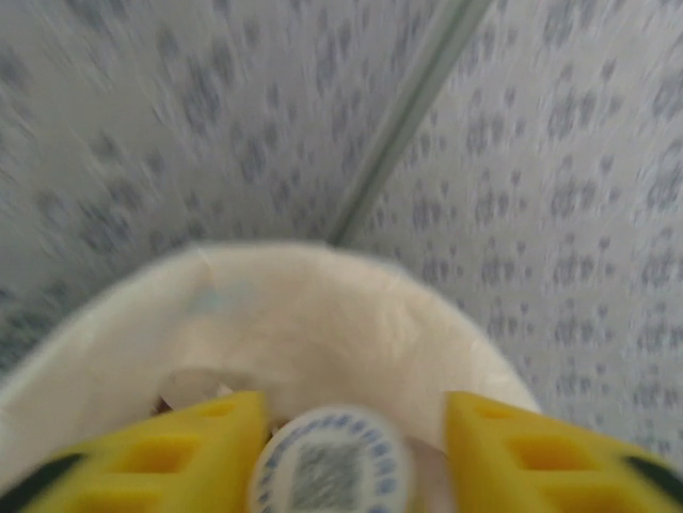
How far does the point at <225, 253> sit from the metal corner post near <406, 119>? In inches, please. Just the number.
12.9
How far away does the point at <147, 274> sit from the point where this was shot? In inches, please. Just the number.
8.0
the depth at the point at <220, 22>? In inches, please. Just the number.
7.8
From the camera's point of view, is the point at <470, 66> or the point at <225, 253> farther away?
point at <470, 66>
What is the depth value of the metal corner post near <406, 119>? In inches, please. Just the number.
19.0
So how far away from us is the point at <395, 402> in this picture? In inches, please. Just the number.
12.0
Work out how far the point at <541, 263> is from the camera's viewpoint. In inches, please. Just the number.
19.5
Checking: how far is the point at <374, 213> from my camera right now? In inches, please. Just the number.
23.6
